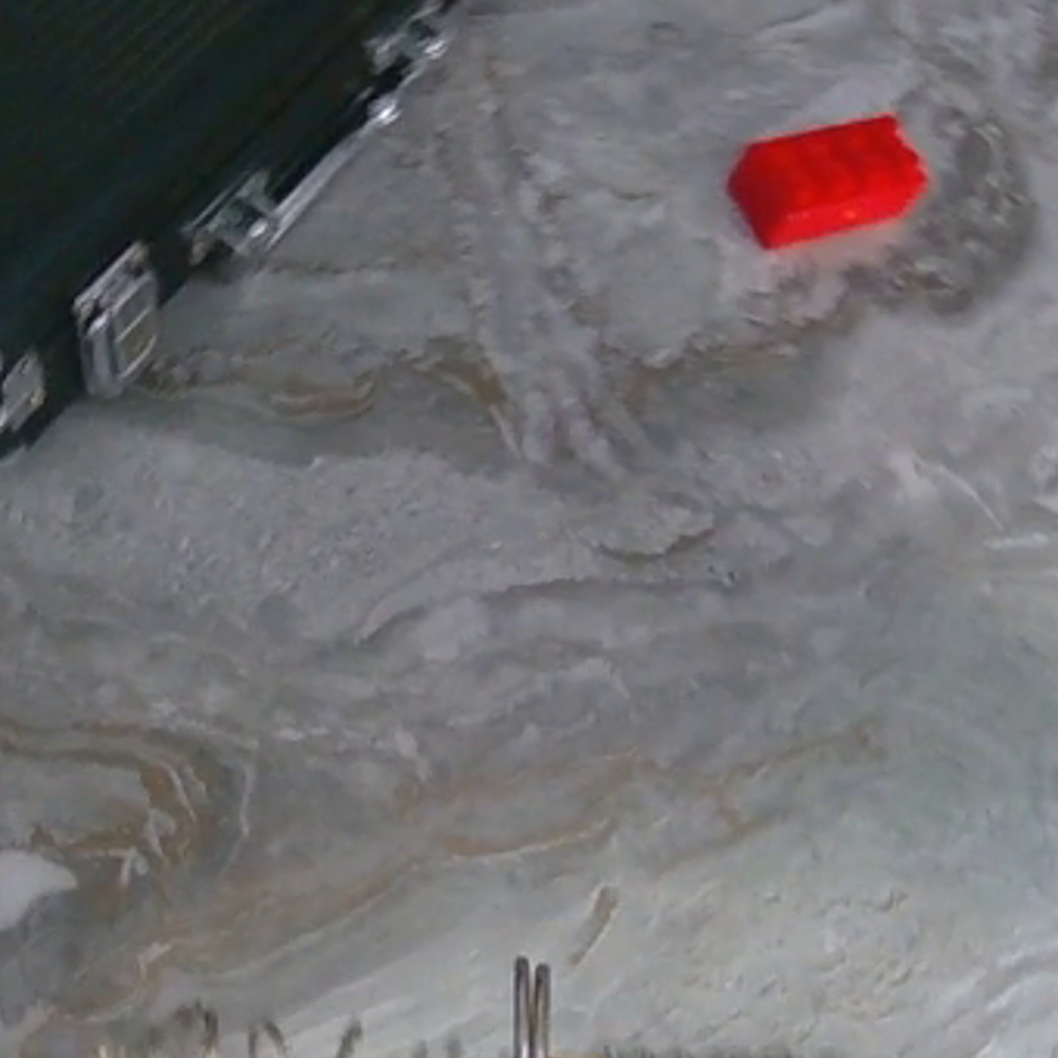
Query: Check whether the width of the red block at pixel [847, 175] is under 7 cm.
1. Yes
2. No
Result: 1
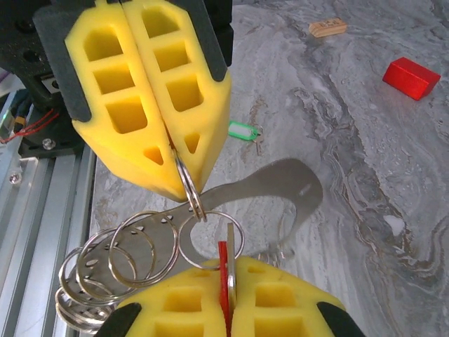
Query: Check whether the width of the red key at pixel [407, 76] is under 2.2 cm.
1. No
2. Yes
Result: 1
